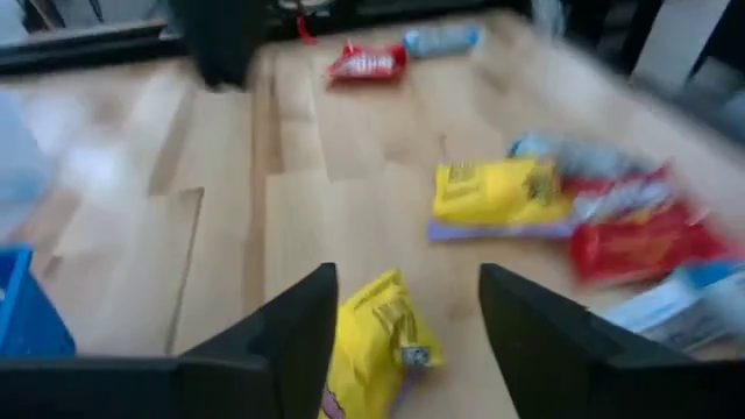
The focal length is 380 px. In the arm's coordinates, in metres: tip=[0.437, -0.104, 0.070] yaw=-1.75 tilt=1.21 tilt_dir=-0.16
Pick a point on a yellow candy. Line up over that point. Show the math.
Yellow candy: pixel (375, 342)
Going straight down, the gripper lands at: (410, 392)
Gap right in the picture ≈ -0.013 m
Gap up in the picture ≈ 0.010 m
Picture right, in the arm's axes = (cos(yaw), sin(yaw)) = (cos(-1.75), sin(-1.75)) = (-0.178, -0.984)
Picture up, in the arm's axes = (-sin(yaw), cos(yaw)) = (0.984, -0.178)
Move = gap right × picture right + gap up × picture up = -0.013 × (-0.178, -0.984) + 0.010 × (0.984, -0.178) = (0.012, 0.011) m
New position = tip + move = (0.437, -0.104) + (0.012, 0.011) = (0.449, -0.093) m
Length of the move = √(0.012² + 0.011²) = 0.016 m
Lined up before the move (within 0.02 m)? 0.016 < 0.02, so yes
